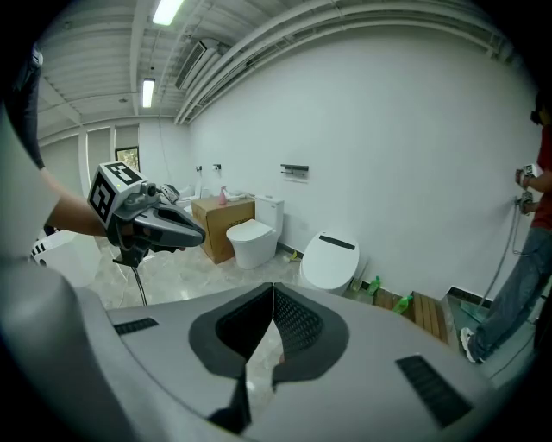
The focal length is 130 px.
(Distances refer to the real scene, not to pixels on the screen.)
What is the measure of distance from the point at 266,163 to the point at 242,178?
612mm

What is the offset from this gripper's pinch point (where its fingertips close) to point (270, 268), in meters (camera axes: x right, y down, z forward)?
(-0.049, 0.513, 1.377)

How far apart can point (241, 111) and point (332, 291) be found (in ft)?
8.430

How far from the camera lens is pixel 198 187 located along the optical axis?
2.817 m

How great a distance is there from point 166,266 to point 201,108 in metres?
3.748

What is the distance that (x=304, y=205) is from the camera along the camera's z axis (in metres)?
1.436

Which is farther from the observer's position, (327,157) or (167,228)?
(327,157)

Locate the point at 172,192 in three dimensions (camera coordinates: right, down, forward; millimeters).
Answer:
(-2216, -582, 2353)

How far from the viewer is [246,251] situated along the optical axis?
4.389ft

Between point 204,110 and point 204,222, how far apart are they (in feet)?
10.933

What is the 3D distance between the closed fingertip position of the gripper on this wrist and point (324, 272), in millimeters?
808

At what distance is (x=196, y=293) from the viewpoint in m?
1.055

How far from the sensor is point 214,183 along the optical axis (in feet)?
9.556

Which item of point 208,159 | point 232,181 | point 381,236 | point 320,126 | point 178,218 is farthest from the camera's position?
point 208,159

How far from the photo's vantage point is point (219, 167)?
2.544m

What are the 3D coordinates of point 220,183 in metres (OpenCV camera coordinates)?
(-1.206, -0.805, 2.698)

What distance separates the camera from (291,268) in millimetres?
1487

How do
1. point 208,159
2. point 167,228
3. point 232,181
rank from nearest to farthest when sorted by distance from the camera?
1. point 167,228
2. point 232,181
3. point 208,159

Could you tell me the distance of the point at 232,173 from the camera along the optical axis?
227.0cm

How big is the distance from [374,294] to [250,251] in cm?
137.9

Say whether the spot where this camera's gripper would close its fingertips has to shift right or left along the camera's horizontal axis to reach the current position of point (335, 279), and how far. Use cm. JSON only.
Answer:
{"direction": "right", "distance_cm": 38.2}

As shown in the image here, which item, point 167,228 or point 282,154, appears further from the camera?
point 282,154

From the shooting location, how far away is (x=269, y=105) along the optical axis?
1.368 m

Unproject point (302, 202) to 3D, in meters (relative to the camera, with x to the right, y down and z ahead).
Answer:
(0.307, -0.199, 1.451)

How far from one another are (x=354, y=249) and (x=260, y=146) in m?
1.675

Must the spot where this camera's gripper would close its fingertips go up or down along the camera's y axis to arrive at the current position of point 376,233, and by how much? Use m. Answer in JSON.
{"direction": "down", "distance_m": 0.067}

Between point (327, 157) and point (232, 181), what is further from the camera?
point (232, 181)
